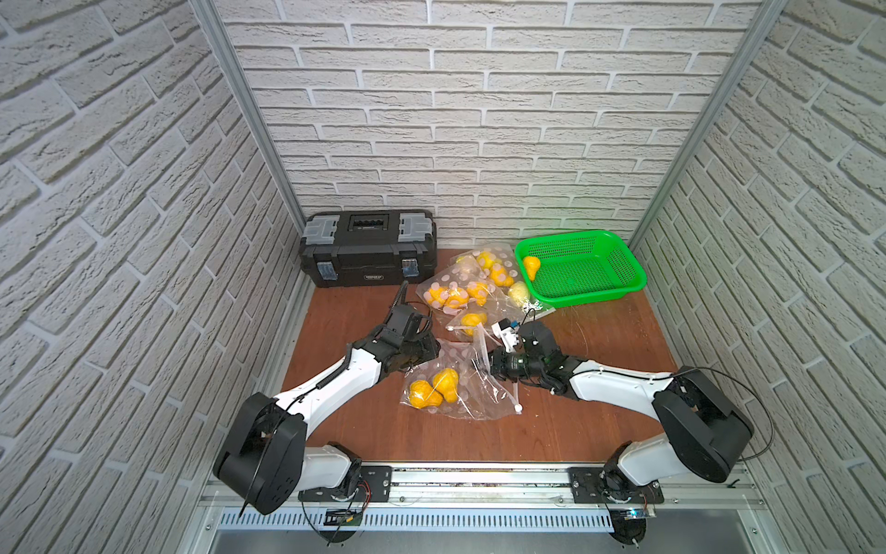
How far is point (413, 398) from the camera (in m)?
0.832
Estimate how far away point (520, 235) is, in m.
1.232
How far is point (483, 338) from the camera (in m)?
0.818
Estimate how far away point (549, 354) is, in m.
0.692
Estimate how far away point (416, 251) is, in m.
0.990
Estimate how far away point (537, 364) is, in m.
0.726
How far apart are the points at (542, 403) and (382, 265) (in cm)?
60.0
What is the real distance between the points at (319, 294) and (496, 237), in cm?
64.9
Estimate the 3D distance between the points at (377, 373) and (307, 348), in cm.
49.2
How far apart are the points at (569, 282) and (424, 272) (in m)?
0.486
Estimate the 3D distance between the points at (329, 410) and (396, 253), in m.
0.560
